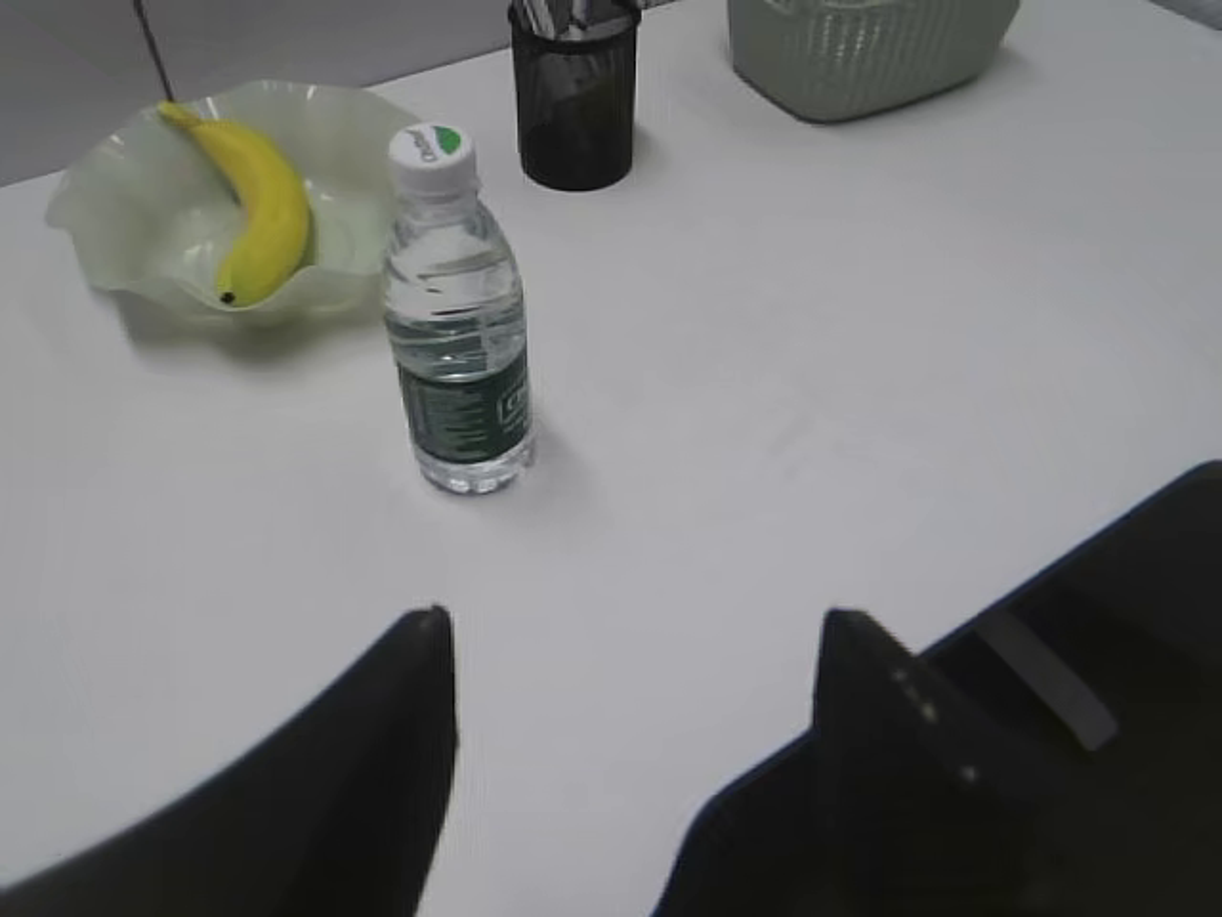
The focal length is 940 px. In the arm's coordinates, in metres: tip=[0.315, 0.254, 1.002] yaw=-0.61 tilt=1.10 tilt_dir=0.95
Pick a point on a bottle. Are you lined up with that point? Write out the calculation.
Bottle: at (455, 314)
Where the gripper would land if it went straight down: below the picture
Error right in the picture: about -0.062 m
Error up in the picture: about 0.224 m
Picture right, in the arm's axes = (cos(yaw), sin(yaw)) = (cos(-0.61), sin(-0.61)) = (0.820, -0.573)
Picture up, in the arm's axes = (-sin(yaw), cos(yaw)) = (0.573, 0.820)
Move = error right * picture right + error up * picture up = -0.062 * (0.820, -0.573) + 0.224 * (0.573, 0.820) = (0.078, 0.219) m
Goal = tip + move = (0.315, 0.254) + (0.078, 0.219) = (0.393, 0.473) m
Distance to move = sqrt(0.078^2 + 0.219^2) = 0.232 m
Lined up (within 0.02 m)? 0.232 >= 0.02, so no
